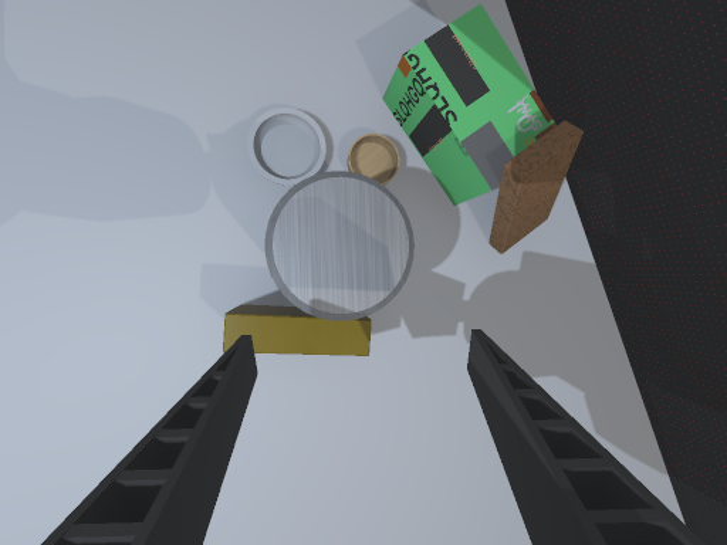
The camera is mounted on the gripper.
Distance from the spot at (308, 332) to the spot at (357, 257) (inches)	2.8
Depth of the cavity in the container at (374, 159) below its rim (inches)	0.5
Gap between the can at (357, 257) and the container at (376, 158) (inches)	0.8
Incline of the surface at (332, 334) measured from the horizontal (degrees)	0
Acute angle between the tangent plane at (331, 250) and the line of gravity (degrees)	90
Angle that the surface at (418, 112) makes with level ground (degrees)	90
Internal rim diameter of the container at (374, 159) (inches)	1.4
